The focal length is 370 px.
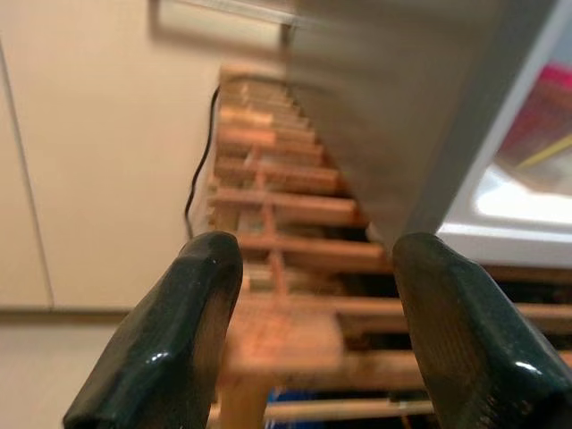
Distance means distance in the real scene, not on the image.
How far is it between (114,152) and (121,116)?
2.44 inches

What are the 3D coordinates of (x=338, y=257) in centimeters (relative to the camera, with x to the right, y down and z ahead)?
(2.6, 2.2, 19.2)

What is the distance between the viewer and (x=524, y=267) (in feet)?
0.648

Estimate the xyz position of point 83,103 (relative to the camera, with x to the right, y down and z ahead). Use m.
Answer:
(-0.293, -0.161, 0.507)

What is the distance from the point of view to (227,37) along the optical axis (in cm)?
48.4

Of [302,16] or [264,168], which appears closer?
[264,168]

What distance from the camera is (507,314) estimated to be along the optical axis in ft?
0.204

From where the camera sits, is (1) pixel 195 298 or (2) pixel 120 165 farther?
(2) pixel 120 165

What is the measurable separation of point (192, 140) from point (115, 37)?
0.551 ft

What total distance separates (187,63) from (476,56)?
1.466 ft

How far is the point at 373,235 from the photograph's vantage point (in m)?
0.210

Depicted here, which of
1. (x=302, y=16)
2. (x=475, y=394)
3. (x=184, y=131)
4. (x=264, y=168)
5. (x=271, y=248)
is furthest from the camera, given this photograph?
(x=184, y=131)

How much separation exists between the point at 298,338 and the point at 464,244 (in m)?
0.100

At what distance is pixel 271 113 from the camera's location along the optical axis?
14.82 inches

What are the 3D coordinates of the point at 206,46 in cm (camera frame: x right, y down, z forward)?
(-11.4, -23.1, 48.7)

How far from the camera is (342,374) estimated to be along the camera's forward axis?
0.138 metres

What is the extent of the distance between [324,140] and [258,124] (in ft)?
0.221

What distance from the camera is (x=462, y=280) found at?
7.1cm

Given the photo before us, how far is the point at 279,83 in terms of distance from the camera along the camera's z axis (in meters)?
0.482

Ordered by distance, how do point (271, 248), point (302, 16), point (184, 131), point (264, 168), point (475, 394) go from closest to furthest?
point (475, 394)
point (271, 248)
point (264, 168)
point (302, 16)
point (184, 131)

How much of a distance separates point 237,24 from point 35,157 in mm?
364

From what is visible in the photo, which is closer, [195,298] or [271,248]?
[195,298]

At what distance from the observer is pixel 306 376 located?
0.133 metres
